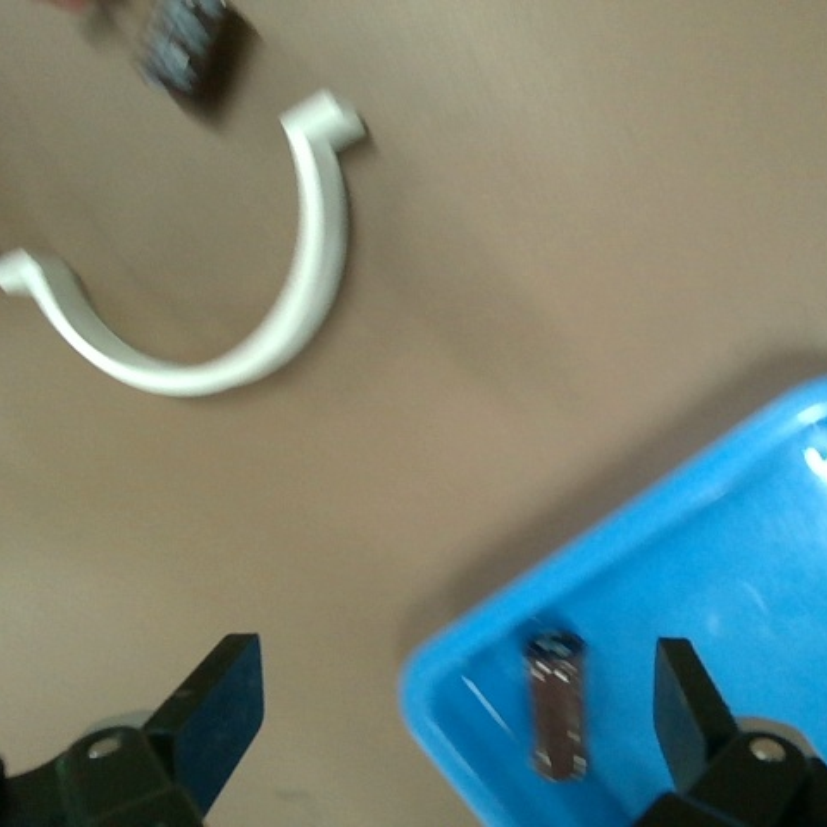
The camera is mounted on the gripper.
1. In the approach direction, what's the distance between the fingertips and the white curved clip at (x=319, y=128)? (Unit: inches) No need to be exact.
Around 5 inches to go.
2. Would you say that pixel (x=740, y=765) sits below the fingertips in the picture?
Yes.
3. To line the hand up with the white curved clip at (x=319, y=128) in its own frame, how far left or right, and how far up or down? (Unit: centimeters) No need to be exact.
Move 7 centimeters left and 18 centimeters up.
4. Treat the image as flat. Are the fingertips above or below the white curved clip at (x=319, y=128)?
In the image, the fingertips are below the white curved clip at (x=319, y=128).
